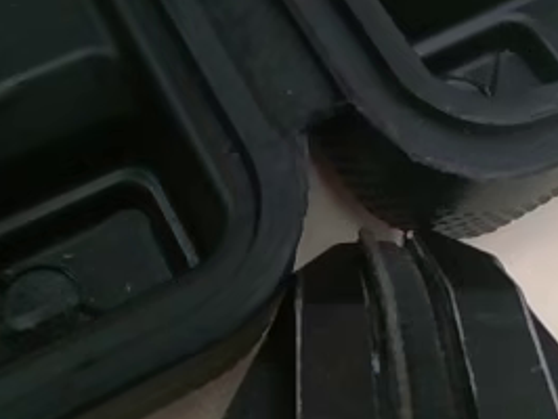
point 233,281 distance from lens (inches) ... 3
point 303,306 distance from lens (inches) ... 3
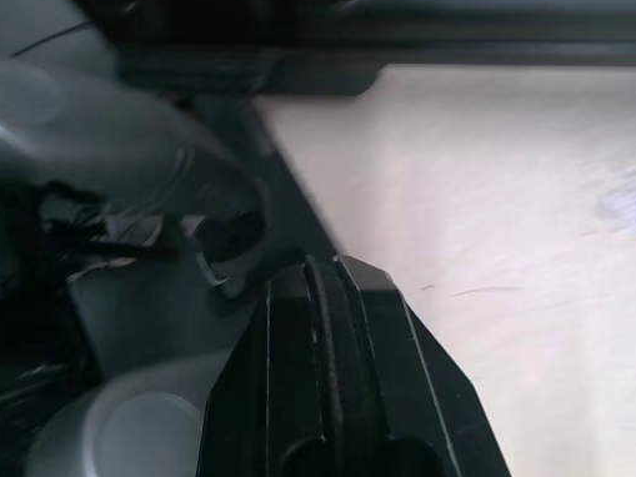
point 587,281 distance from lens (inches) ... 5
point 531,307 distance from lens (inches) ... 5
